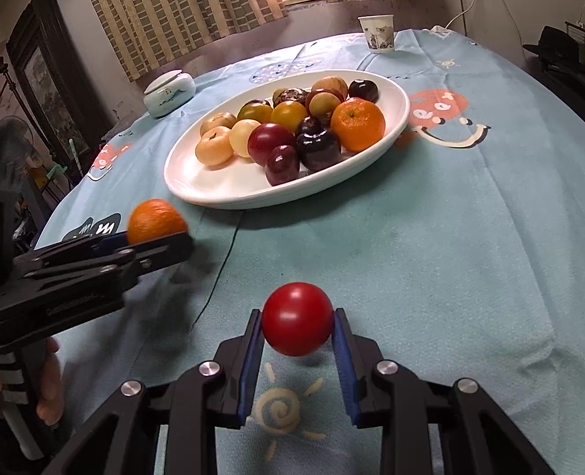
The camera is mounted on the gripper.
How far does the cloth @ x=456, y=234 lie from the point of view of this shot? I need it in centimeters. It's roughly 14.4 cm from the lens.
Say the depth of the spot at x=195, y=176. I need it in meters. I'd estimate 0.267 m.
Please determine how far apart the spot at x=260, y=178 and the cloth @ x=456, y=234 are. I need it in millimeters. Roughly 163 mm.
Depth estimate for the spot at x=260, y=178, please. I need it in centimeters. About 23.2 cm from the camera.
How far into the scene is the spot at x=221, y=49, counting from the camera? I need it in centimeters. Roughly 103.2 cm from the viewpoint.
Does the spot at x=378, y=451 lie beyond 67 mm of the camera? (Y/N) Y
